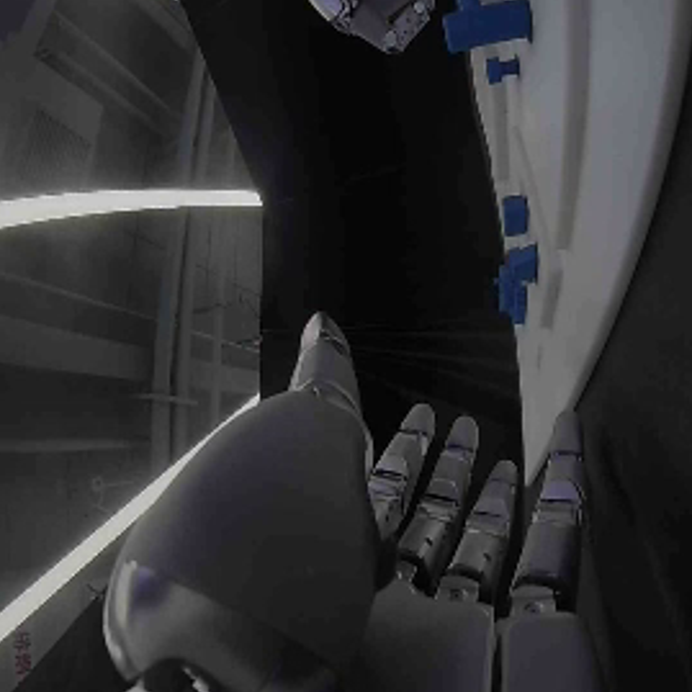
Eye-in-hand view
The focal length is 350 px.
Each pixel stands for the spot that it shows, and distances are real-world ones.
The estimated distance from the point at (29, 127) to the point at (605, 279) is 2881 mm.
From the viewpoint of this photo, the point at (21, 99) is 1508 mm away.
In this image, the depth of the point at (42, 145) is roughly 1699 mm.
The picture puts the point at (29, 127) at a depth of 1592 mm.
